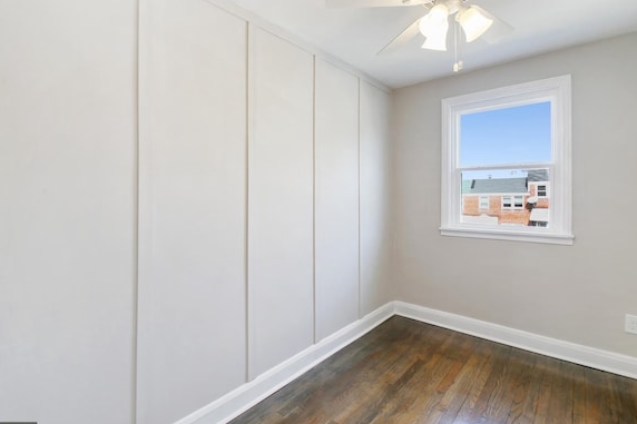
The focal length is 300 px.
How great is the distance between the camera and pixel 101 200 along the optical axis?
133 cm

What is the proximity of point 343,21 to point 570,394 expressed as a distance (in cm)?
288

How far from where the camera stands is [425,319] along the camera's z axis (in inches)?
125

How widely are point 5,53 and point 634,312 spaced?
382 cm

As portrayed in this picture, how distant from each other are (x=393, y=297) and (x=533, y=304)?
4.21 ft

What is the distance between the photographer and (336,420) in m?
1.81

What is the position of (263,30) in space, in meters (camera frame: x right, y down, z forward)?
(-0.36, -1.18, 1.97)

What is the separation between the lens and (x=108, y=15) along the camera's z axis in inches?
52.7

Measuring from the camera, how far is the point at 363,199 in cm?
296

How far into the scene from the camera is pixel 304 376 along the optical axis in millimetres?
2249

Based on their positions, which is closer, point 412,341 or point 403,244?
point 412,341

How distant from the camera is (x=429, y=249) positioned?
125 inches

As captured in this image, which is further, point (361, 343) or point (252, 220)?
point (361, 343)

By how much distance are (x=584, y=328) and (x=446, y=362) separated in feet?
3.59

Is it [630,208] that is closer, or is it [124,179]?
[124,179]

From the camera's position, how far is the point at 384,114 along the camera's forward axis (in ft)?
10.6

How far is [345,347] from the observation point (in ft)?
8.77

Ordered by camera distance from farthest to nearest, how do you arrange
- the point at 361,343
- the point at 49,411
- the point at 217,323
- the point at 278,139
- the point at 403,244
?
1. the point at 403,244
2. the point at 361,343
3. the point at 278,139
4. the point at 217,323
5. the point at 49,411

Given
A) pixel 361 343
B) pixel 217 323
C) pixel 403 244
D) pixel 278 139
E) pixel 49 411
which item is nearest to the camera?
pixel 49 411

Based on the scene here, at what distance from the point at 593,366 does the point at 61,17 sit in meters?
3.85

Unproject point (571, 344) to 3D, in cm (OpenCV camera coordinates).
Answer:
(200, 105, 243)

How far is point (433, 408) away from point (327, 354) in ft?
2.92

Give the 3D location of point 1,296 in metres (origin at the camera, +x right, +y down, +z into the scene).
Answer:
(-1.16, 0.31, 1.11)
